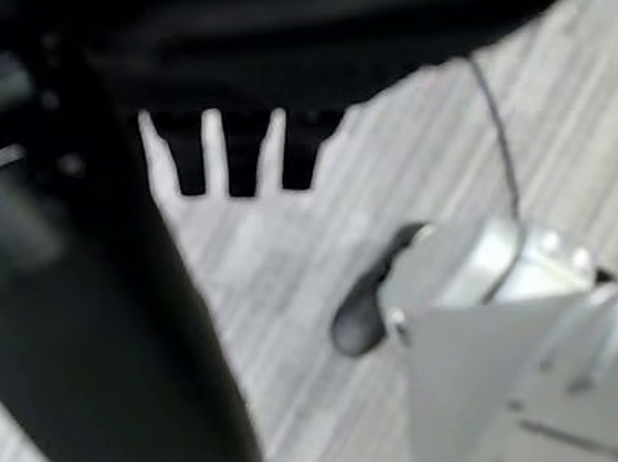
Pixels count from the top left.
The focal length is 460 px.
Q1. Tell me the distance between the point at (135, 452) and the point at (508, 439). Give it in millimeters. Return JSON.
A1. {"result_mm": 121}

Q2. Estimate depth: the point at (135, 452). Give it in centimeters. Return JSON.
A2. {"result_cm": 7.4}

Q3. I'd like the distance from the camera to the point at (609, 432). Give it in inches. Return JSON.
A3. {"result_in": 4.9}

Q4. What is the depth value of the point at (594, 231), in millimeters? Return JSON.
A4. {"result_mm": 628}

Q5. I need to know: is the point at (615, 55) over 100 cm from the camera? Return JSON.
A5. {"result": false}

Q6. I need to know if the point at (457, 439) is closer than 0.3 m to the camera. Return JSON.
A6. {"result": true}

